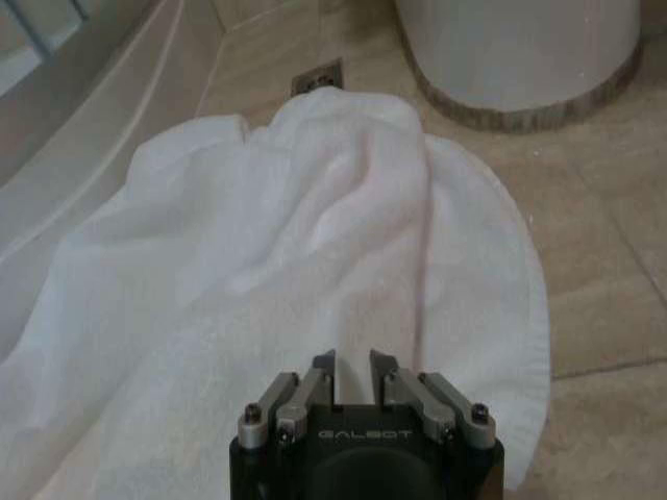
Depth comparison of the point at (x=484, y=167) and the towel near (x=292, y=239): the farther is the point at (x=484, y=167).
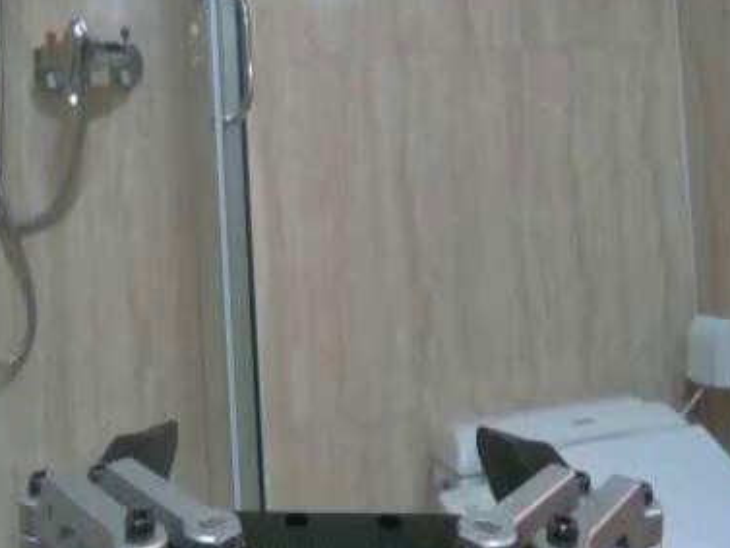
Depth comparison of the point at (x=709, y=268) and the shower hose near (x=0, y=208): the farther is the point at (x=709, y=268).
